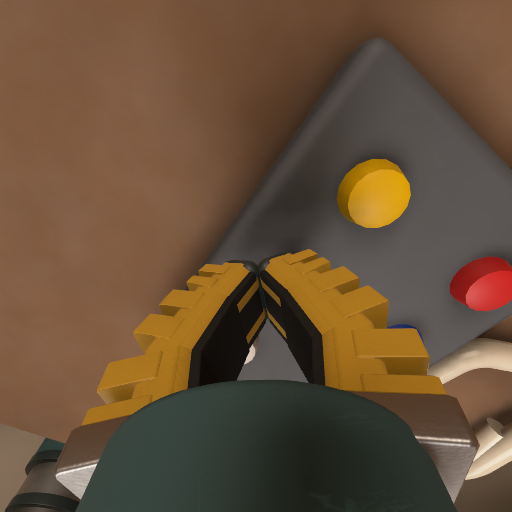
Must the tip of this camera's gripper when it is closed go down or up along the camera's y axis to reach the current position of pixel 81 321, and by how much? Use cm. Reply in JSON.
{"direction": "down", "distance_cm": 3.4}

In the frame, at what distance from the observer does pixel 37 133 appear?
14.7 cm

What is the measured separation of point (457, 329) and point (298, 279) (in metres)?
0.15

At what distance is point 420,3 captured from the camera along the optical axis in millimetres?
118

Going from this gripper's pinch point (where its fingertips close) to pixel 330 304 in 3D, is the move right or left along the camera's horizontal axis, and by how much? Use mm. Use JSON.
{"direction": "right", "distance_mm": 20}

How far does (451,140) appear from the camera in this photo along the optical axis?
119 millimetres

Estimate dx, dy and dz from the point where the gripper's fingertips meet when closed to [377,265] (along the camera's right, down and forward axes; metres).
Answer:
(0.066, -0.013, 0.035)

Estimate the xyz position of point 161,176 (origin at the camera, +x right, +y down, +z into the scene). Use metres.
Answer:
(-0.056, -0.047, 0.157)

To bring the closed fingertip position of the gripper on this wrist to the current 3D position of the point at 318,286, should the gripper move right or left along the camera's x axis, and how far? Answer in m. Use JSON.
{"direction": "right", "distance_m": 0.018}

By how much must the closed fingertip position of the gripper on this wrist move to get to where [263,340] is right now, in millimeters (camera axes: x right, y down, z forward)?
(2, 39, 67)

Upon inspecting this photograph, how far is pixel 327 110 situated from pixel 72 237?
173mm

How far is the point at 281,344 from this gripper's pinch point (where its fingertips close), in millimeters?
82

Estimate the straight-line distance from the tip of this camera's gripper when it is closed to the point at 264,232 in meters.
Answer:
0.04

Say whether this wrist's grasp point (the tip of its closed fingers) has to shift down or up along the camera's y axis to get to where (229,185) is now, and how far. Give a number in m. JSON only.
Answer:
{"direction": "up", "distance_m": 0.060}

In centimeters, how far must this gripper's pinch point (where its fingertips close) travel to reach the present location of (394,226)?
8.1

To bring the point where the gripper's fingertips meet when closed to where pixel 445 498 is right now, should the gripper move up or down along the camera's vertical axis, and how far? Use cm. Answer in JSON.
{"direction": "down", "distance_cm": 1.7}

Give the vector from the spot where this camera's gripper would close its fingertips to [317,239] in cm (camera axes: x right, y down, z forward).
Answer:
(3.0, -2.7, 2.8)

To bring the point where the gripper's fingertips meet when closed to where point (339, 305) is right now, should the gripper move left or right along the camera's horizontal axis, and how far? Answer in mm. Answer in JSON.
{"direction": "right", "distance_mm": 22}

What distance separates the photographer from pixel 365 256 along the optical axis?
0.15 m

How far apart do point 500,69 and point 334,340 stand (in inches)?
6.30
